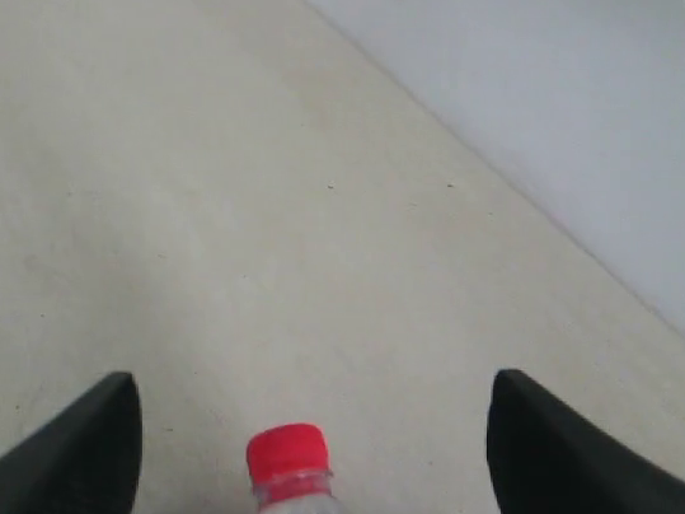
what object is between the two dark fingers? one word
Bottle
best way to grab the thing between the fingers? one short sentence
Center the fingers on it and close gently so it doesn't get crushed or tipped.
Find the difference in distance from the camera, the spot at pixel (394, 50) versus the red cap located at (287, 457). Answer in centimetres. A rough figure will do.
31 cm.
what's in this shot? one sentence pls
A bottle with a red cap pokes up at the bottom of the frame between two dark gripper fingers, over a plain beige surface with a pale grey area at the top right.
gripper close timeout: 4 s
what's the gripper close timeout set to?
4 s
